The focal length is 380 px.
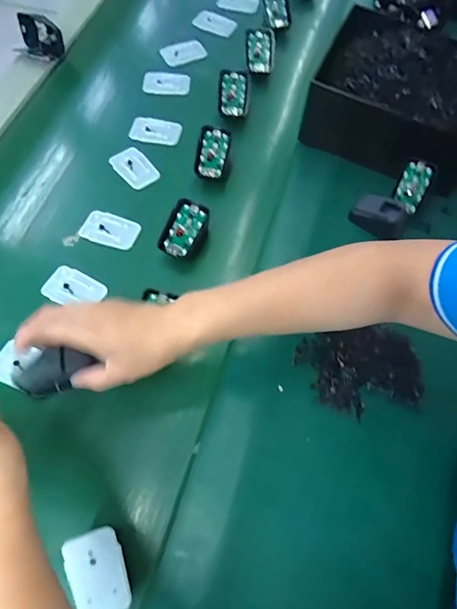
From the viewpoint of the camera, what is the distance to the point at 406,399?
1.261ft

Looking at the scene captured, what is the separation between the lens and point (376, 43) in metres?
0.530

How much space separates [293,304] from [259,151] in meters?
0.334

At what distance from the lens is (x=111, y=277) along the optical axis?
0.468 m

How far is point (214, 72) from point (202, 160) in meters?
0.182

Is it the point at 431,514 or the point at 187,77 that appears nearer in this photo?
the point at 431,514

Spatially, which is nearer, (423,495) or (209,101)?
(423,495)

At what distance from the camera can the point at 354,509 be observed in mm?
352

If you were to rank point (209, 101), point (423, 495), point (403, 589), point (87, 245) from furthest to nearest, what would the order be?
point (209, 101)
point (87, 245)
point (423, 495)
point (403, 589)

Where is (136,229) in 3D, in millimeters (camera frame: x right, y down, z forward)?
(-114, -90, 499)

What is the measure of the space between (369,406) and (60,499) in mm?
327

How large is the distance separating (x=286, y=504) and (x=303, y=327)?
0.598 feet

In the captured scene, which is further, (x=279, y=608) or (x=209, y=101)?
(x=209, y=101)

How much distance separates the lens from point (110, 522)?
14.17 inches

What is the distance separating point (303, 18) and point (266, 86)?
0.204 metres

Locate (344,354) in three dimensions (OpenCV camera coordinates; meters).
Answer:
(0.128, 0.057, 0.407)

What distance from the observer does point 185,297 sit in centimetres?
33.9

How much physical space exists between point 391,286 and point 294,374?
143 mm

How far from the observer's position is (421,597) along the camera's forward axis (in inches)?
11.87

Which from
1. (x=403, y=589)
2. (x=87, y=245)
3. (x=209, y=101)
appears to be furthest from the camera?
(x=209, y=101)

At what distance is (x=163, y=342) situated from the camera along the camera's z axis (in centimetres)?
31.2

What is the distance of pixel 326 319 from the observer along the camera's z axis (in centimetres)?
33.6

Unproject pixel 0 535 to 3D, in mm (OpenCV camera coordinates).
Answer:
(-131, 135, 216)
